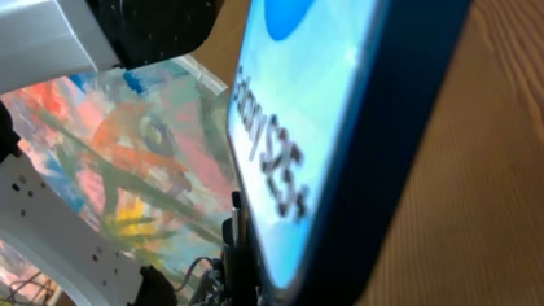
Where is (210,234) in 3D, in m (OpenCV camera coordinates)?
(-0.194, 0.252, 1.304)

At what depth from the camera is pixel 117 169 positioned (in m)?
1.175

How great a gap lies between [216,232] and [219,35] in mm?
651

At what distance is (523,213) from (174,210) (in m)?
1.045

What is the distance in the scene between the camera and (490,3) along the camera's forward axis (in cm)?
55.6

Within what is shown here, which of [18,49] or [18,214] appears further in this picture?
[18,214]

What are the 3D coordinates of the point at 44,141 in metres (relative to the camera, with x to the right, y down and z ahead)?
(-0.652, -0.031, 1.144)

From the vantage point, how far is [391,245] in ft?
1.425

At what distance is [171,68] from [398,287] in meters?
0.710

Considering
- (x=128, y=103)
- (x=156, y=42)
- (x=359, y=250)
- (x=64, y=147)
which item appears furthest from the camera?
(x=64, y=147)

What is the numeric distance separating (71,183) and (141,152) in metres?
0.314

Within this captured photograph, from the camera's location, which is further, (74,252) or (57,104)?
(57,104)

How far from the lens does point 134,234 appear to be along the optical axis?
136.9cm

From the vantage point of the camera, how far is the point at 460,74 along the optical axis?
516mm

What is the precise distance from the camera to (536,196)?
1.155ft

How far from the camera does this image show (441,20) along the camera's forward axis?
37 mm

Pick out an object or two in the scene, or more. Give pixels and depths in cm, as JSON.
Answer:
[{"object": "phone", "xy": [364, 84], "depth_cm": 3.8}]

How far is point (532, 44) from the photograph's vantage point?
45.5cm
